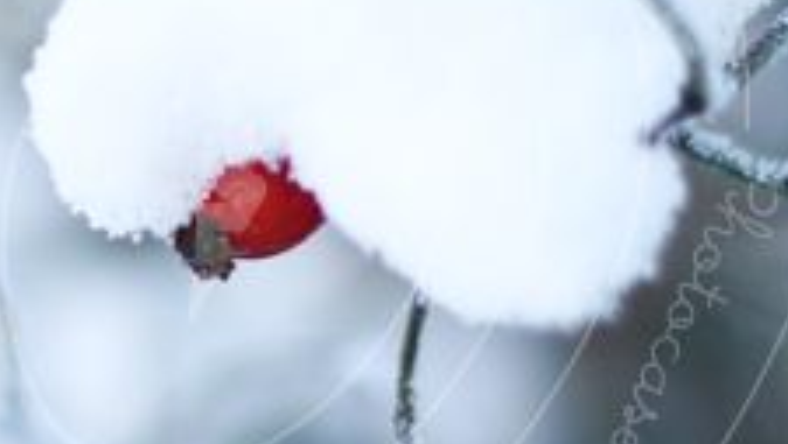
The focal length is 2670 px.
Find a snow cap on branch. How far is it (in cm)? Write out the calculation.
Location: (415, 54)
Opposite edges: (29, 89), (758, 5)
Span in pixels = √((758 − 29)² + (89 − 5)²) = 734 px
Real span ≈ 4.5 cm
Distance from the camera = focal length × real span / span in pixels = 2670 × 4.5 / 734 = 16.4 cm
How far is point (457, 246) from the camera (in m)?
0.159
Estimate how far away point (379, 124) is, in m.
0.161
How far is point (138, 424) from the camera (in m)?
0.220
